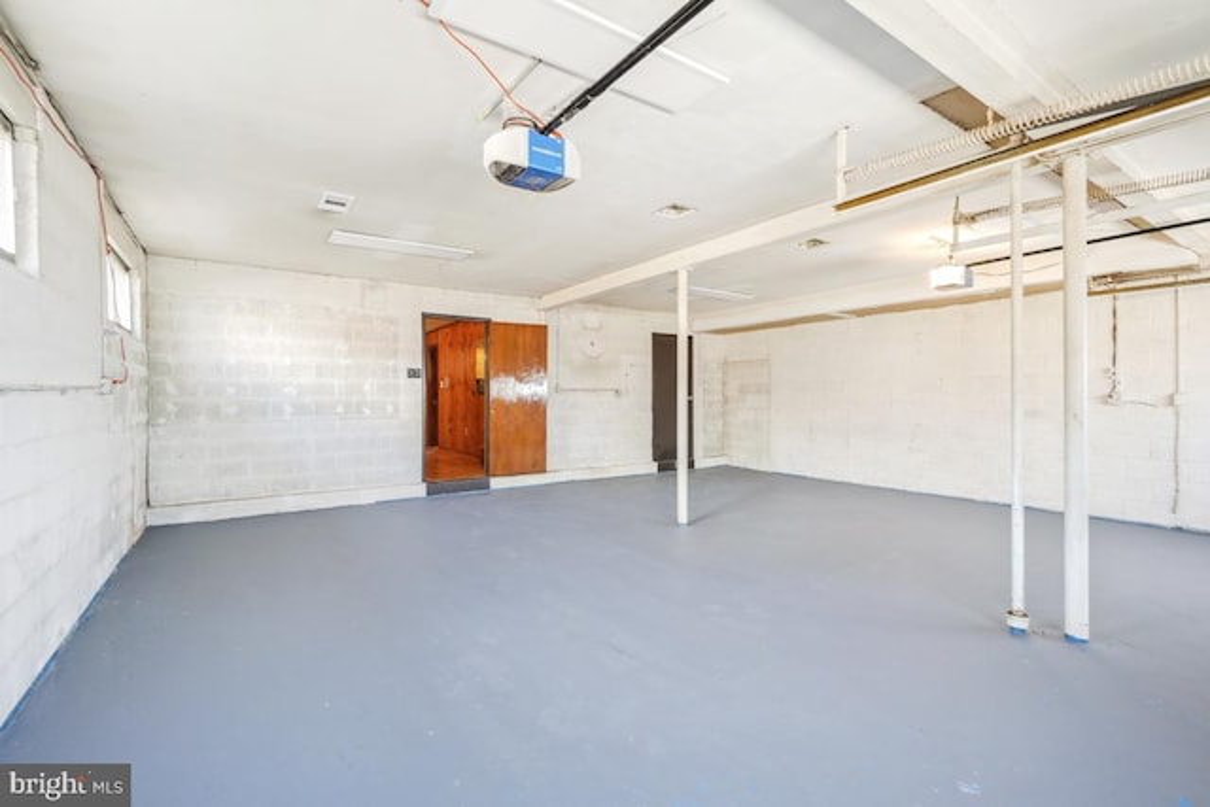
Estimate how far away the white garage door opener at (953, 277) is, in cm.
374.6
